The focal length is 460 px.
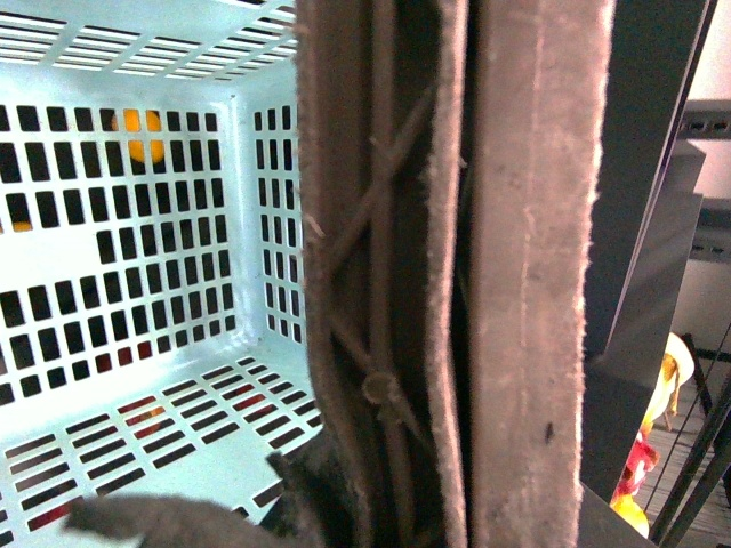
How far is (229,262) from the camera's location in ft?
1.18

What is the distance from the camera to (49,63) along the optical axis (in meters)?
0.24

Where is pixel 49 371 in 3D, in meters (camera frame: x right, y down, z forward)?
(-0.209, 0.060, 0.298)

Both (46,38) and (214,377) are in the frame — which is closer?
(46,38)

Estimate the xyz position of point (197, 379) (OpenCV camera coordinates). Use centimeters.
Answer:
(-12.8, 7.6, 34.6)

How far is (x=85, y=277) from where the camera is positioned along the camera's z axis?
0.966ft

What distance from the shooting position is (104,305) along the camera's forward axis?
0.30 meters

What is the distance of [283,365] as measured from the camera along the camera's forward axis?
1.190ft

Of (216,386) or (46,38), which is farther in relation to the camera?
(216,386)

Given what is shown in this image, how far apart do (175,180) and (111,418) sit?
0.17 metres

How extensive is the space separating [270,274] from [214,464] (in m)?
0.15

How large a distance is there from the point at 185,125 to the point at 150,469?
22.1 cm

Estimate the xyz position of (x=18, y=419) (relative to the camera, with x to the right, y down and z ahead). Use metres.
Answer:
(-0.220, 0.088, 0.286)

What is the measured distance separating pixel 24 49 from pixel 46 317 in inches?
6.13

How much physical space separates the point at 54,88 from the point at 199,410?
21.6 cm

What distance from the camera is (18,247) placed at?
0.27 metres

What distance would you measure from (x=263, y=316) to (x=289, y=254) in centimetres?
7.0

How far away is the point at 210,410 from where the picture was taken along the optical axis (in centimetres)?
31.2

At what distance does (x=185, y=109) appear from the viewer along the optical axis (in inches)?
12.16

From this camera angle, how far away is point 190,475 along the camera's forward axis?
0.26m

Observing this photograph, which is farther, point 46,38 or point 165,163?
point 165,163
